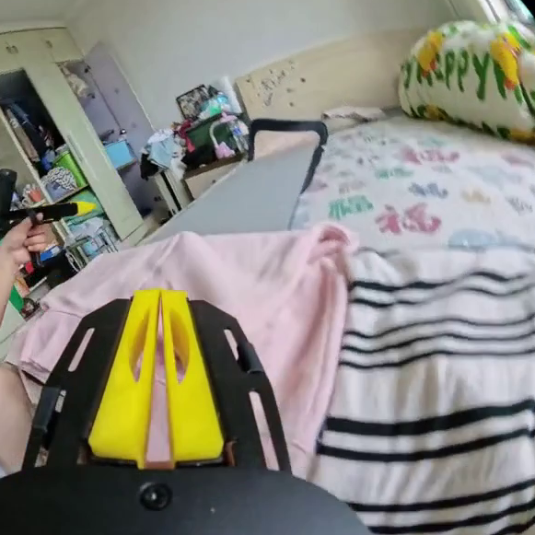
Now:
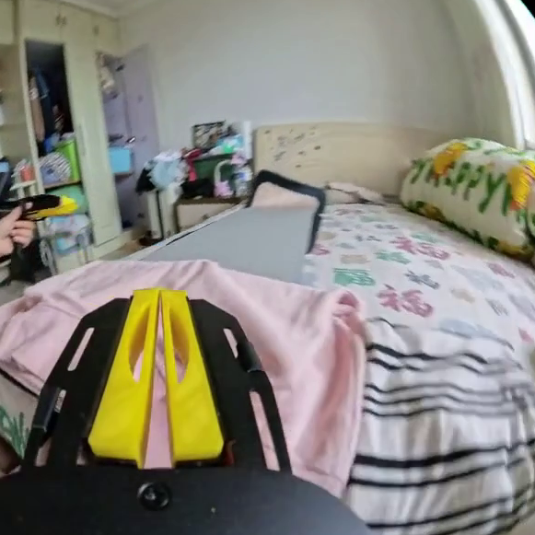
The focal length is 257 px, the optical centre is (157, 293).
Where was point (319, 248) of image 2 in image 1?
[317, 183]
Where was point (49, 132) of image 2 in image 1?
[42, 151]
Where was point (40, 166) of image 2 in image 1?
[44, 184]
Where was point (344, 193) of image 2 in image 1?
[343, 118]
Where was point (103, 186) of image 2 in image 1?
[111, 183]
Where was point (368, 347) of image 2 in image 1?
[350, 286]
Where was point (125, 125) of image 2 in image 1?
[113, 120]
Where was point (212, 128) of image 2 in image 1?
[194, 94]
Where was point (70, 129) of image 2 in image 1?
[61, 142]
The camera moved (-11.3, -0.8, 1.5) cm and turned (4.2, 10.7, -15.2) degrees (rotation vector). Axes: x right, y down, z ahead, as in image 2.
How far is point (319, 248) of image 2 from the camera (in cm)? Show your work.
Match in image 1: (317, 183)
Lens distortion: too large to triangulate
Depth ~ 71.5 cm
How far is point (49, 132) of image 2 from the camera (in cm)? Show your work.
Match in image 1: (42, 151)
Lens distortion: too large to triangulate
Depth ~ 212.3 cm
